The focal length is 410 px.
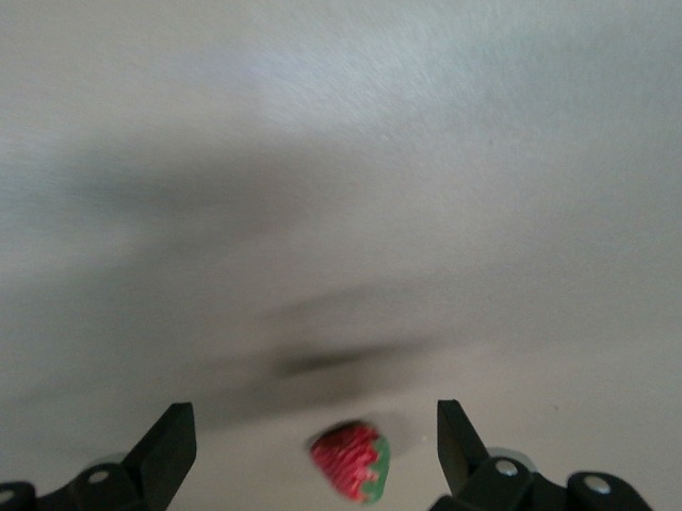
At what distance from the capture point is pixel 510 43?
0.155 meters

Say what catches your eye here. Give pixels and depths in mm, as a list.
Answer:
- berry (352,459): 182 mm

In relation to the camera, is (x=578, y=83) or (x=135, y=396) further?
(x=135, y=396)

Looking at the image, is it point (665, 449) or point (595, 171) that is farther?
point (665, 449)

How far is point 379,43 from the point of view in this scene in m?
0.150

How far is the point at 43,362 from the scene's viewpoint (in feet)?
0.568

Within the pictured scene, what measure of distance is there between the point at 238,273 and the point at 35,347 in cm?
9.1

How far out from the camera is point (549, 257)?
0.184m

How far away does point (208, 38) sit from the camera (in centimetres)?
14.4

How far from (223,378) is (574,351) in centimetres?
16.9

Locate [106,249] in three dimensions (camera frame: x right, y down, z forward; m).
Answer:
(-0.094, -0.003, 0.162)

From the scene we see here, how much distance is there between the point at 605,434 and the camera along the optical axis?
0.218 metres

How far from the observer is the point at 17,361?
0.563 ft

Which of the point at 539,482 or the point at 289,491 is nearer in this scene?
the point at 539,482

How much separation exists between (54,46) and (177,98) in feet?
0.139

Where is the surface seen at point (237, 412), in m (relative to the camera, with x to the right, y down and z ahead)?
(-0.050, 0.073, 0.192)

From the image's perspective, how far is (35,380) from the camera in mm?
175

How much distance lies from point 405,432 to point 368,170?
0.130m
